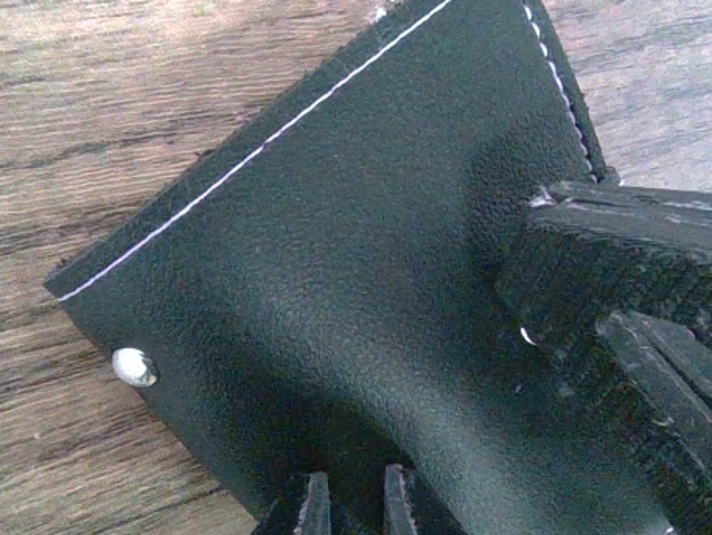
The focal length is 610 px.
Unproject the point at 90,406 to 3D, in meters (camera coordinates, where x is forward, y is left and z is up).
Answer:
(0.088, 0.039, -0.020)

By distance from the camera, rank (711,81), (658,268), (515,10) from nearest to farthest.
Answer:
(658,268)
(515,10)
(711,81)

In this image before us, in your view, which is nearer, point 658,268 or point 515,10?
point 658,268

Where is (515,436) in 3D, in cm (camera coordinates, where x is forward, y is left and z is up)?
(10.0, -2.6, -2.8)

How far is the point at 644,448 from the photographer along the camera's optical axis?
0.078 metres

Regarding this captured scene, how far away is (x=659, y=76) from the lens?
131mm

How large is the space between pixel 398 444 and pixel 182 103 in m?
0.061

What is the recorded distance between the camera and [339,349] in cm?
8.8

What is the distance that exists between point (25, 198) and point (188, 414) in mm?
37

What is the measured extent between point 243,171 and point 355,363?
32mm

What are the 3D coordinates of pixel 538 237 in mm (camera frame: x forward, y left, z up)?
(78, -23, 4)

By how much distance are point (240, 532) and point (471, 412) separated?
1.67 inches

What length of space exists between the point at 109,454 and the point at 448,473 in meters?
0.052

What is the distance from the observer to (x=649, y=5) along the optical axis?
5.07 inches

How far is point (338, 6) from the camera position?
100mm

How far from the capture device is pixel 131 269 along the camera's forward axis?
0.077 meters

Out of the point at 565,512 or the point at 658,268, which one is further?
the point at 565,512

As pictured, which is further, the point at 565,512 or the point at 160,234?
the point at 565,512

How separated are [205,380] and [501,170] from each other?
53 millimetres

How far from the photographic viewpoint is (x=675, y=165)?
0.442ft

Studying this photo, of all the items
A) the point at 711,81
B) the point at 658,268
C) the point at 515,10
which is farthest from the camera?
the point at 711,81

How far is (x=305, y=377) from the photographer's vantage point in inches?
3.43

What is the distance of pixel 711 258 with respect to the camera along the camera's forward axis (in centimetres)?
6.4
